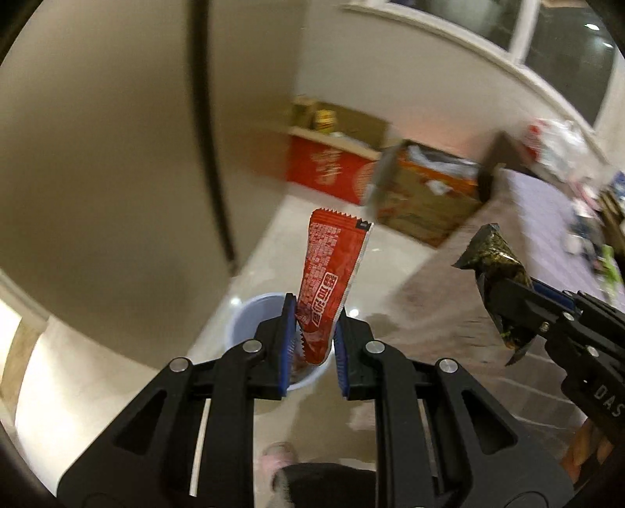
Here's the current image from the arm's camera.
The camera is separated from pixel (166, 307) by 19.8 in.
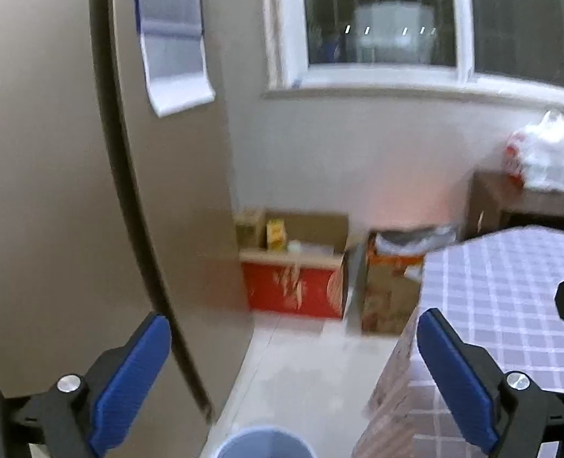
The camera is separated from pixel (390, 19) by 46.7 in.
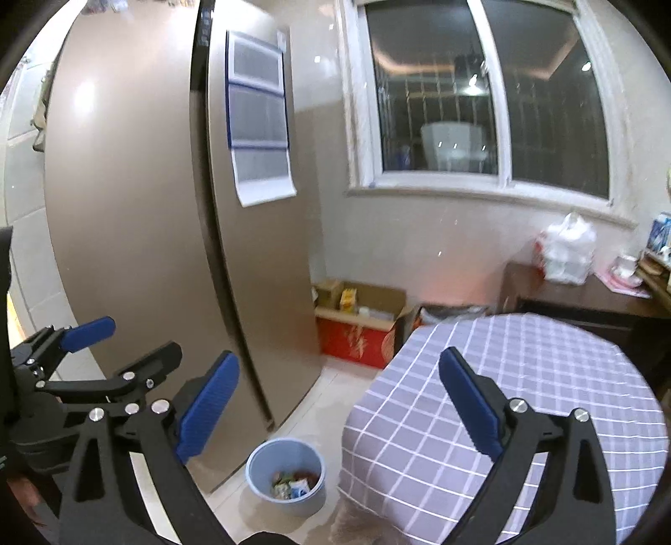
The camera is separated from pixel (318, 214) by 58.5 in.
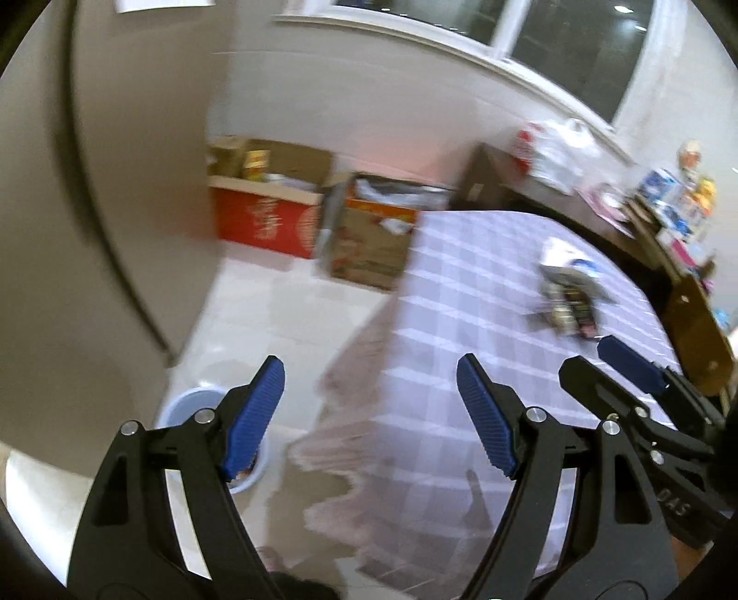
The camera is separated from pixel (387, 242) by 40.1 in.
